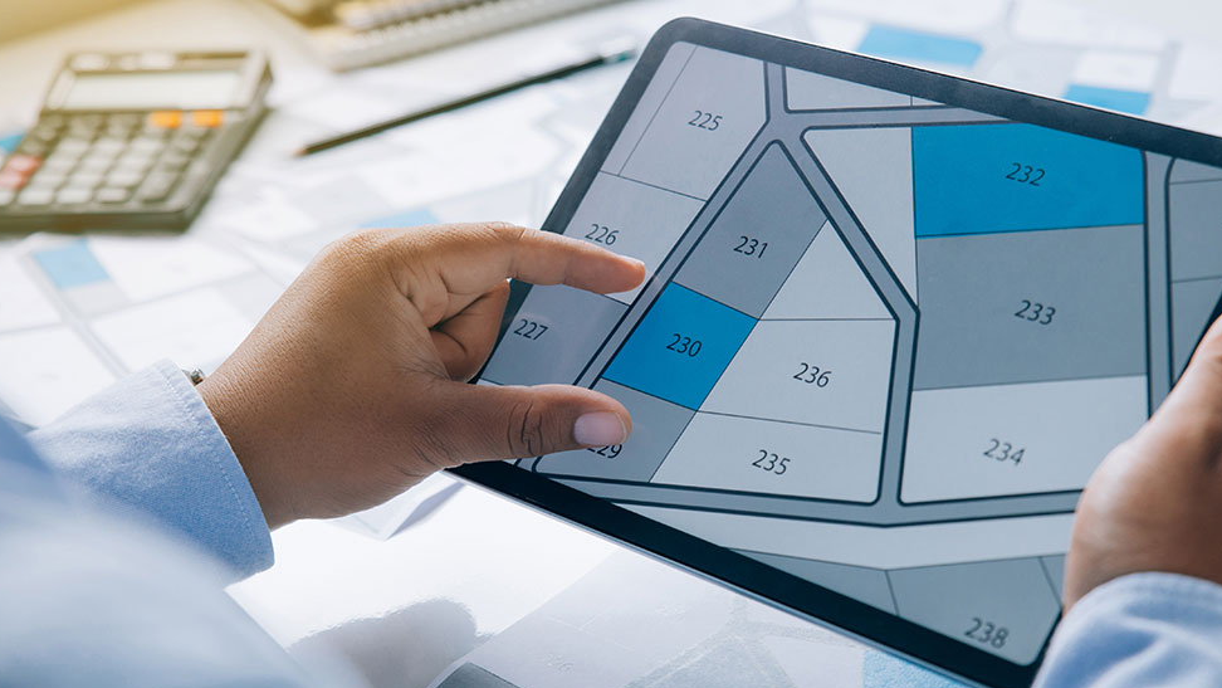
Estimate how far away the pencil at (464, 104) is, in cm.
98.2
